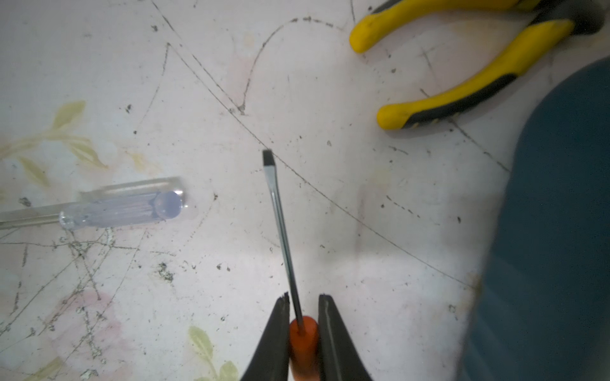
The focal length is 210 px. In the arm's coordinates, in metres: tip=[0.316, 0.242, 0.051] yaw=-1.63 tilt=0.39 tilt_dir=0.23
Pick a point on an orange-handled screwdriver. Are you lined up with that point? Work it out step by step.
Orange-handled screwdriver: pixel (302, 333)
Spot straight below the gripper: (310, 269)
Offset right in the image ≈ 0.003 m
Offset up in the image ≈ 0.008 m (measured in the arm's xy plane; from this camera angle, the point appears below the landing spot)
Image right, in the arm's axes = (cos(yaw), sin(yaw)) = (cos(-1.63), sin(-1.63)) = (-0.059, -0.998)
Image up, in the arm's axes = (-sin(yaw), cos(yaw)) = (0.998, -0.059)
Move = offset right * image right + offset up * image up = 0.003 * (-0.059, -0.998) + 0.008 * (0.998, -0.059) = (0.008, -0.003) m
Goal = tip + move = (0.316, 0.242) + (0.008, -0.003) = (0.324, 0.239) m
Distance to move = sqrt(0.008^2 + (-0.003)^2) = 0.009 m
Lined up (within 0.02 m)? 0.009 < 0.02, so yes
